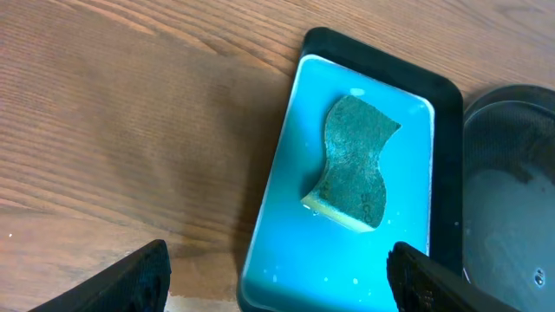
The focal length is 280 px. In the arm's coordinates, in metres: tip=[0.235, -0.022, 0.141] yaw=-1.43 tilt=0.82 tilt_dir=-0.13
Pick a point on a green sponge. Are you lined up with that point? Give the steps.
Green sponge: pixel (345, 198)
Spot straight below the gripper: (229, 254)
Gap right in the picture ≈ 0.091 m
Gap up in the picture ≈ 0.046 m
Picture right, in the arm's axes = (cos(yaw), sin(yaw)) = (cos(-1.43), sin(-1.43)) = (0.140, -0.990)
Picture up, in the arm's axes = (-sin(yaw), cos(yaw)) = (0.990, 0.140)
Move = gap right × picture right + gap up × picture up = 0.091 × (0.140, -0.990) + 0.046 × (0.990, 0.140) = (0.058, -0.084) m
New position = tip + move = (0.235, -0.022) + (0.058, -0.084) = (0.293, -0.106) m
Distance to move = √(0.058² + (-0.084)²) = 0.102 m
Lined up (within 0.02 m)? 0.102 ≥ 0.02, so no
